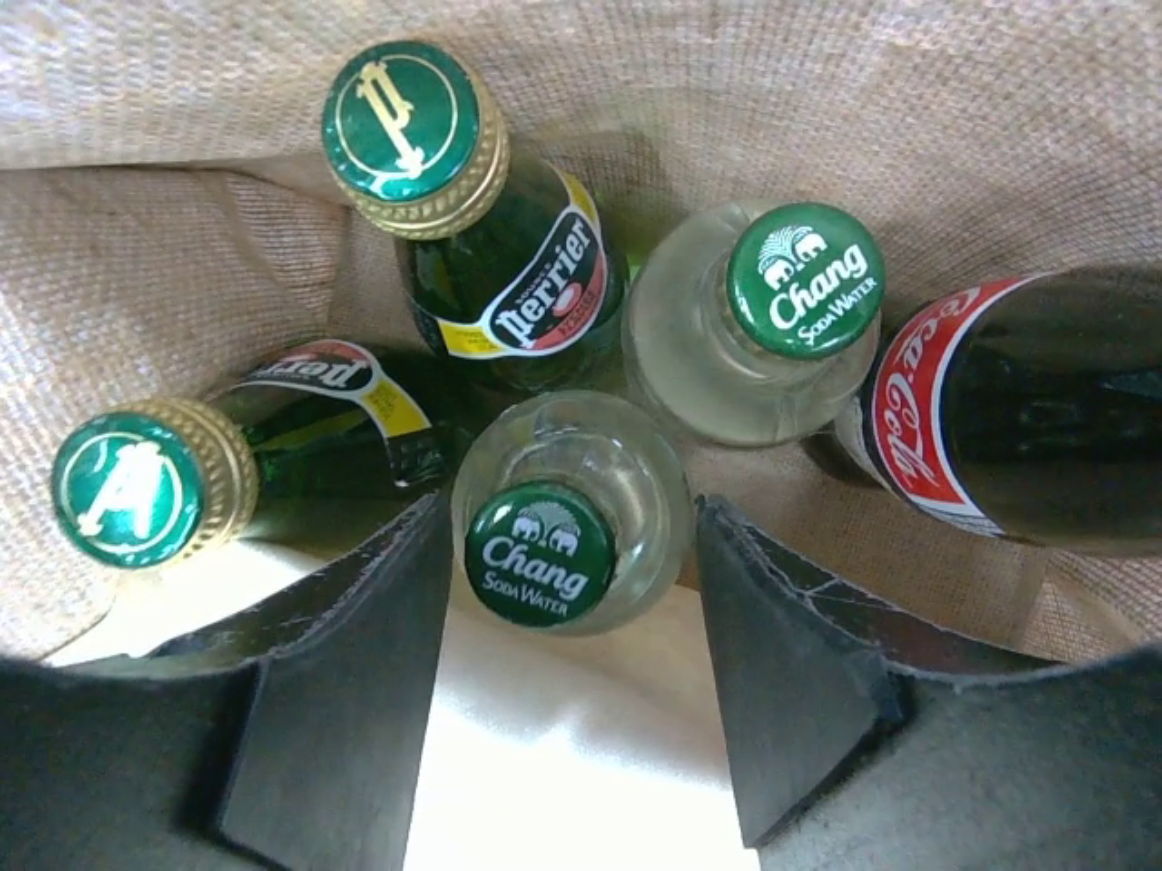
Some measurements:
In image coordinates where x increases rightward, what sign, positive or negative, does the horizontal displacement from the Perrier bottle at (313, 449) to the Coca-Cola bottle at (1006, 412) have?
Positive.

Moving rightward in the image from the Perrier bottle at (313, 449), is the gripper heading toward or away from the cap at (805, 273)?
Toward.

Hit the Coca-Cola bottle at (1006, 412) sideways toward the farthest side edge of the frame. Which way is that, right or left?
Left.

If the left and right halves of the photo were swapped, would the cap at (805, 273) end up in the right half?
No.

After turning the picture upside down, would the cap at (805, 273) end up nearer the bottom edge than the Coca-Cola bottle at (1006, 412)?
Yes.

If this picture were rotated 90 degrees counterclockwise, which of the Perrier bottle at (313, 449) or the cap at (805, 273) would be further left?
The cap.

